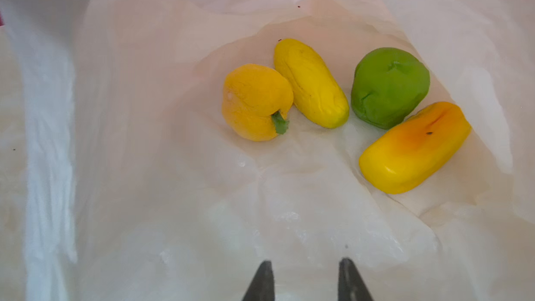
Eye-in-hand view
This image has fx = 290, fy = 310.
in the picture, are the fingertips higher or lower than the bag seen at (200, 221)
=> In the picture, the fingertips appear lower than the bag seen at (200, 221).
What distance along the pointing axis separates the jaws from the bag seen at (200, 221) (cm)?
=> The bag seen at (200, 221) is 10.9 cm ahead.
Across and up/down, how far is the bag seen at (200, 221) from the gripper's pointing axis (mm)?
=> Move 81 mm left and 92 mm down.
